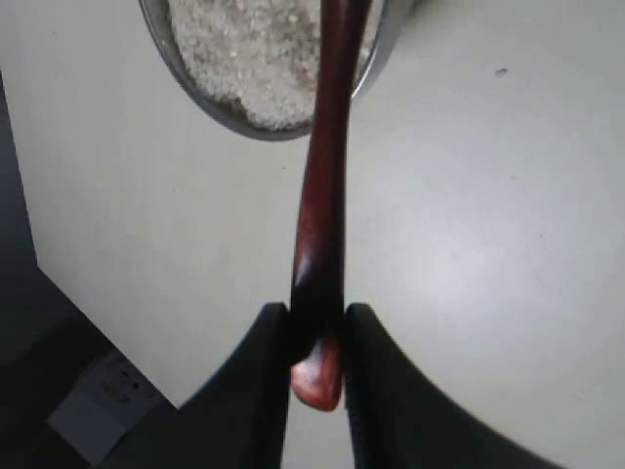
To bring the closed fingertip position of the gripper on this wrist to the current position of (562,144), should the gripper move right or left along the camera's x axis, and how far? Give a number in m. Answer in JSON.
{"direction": "right", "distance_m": 0.107}

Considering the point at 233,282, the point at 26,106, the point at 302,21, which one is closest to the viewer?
the point at 302,21

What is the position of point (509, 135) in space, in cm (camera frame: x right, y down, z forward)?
(9.1, -3.5, 22.2)

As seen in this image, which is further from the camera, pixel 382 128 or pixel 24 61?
pixel 24 61

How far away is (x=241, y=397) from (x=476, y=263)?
0.212m

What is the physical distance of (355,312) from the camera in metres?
0.109

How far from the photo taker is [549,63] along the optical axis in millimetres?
200

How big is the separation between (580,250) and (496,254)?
0.040 m

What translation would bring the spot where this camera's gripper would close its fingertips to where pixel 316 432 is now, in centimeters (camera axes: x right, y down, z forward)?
(0.4, 17.5, 33.5)

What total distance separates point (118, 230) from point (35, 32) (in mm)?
202

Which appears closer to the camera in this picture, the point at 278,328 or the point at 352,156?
the point at 278,328

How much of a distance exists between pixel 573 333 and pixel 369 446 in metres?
0.210

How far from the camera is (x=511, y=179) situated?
0.231m

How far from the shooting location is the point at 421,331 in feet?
1.021

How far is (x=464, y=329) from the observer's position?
0.289 meters

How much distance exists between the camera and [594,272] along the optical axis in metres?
0.226

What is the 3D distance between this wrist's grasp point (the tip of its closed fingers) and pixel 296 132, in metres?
0.114

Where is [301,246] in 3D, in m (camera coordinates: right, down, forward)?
(-0.002, 0.008, 0.112)

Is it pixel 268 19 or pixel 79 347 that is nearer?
pixel 268 19

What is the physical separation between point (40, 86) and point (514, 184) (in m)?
0.453

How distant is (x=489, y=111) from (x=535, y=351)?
136mm

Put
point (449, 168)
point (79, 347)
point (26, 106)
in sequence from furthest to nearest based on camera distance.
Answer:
point (79, 347)
point (26, 106)
point (449, 168)

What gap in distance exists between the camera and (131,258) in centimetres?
53.2

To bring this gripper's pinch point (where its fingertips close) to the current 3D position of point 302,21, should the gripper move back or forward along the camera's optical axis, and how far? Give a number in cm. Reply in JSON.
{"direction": "forward", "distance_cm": 8.2}

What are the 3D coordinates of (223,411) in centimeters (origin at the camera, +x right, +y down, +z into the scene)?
(-1.3, 3.0, 7.2)

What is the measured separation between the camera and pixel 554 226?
0.228m

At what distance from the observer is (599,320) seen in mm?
235
